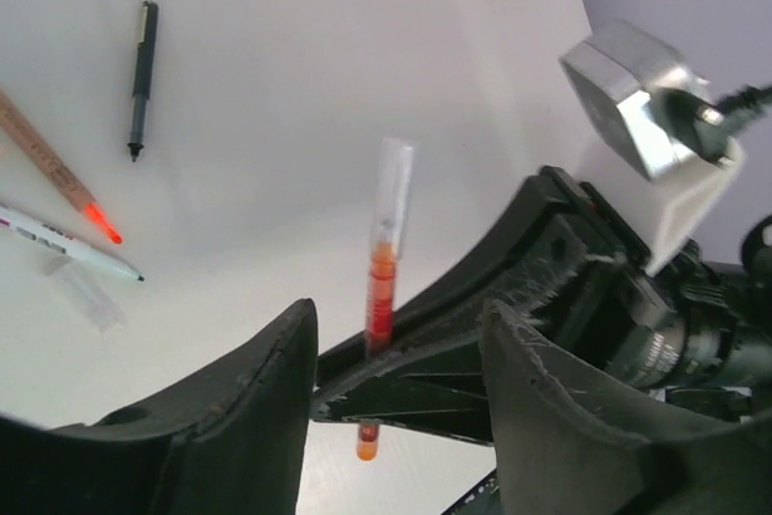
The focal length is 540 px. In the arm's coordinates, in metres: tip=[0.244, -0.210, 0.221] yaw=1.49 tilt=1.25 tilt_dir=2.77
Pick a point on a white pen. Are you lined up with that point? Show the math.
White pen: at (30, 227)
Going straight down, the gripper lands at: (160, 354)
Error right in the picture: about -0.072 m
Error up in the picture: about 0.058 m
Picture right, in the arm's axes = (cos(yaw), sin(yaw)) = (cos(1.49), sin(1.49)) = (0.081, 0.997)
Picture up, in the arm's axes = (-sin(yaw), cos(yaw)) = (-0.997, 0.081)
Move = error right * picture right + error up * picture up = -0.072 * (0.081, 0.997) + 0.058 * (-0.997, 0.081) = (-0.064, -0.067) m
Goal = tip + move = (0.244, -0.210) + (-0.064, -0.067) = (0.180, -0.277) m
Distance to move = sqrt((-0.064)^2 + (-0.067)^2) = 0.093 m
Lined up (within 0.02 m)? 0.093 >= 0.02, so no
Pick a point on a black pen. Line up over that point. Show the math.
Black pen: at (148, 30)
Going straight down, the gripper lands at: (160, 354)
Error right in the picture: about -0.031 m
Error up in the picture: about 0.195 m
Picture right, in the arm's axes = (cos(yaw), sin(yaw)) = (cos(1.49), sin(1.49)) = (0.081, 0.997)
Picture up, in the arm's axes = (-sin(yaw), cos(yaw)) = (-0.997, 0.081)
Move = error right * picture right + error up * picture up = -0.031 * (0.081, 0.997) + 0.195 * (-0.997, 0.081) = (-0.197, -0.015) m
Goal = tip + move = (0.244, -0.210) + (-0.197, -0.015) = (0.047, -0.225) m
Distance to move = sqrt((-0.197)^2 + (-0.015)^2) = 0.198 m
Lined up before moving (within 0.02 m)? 0.198 >= 0.02, so no
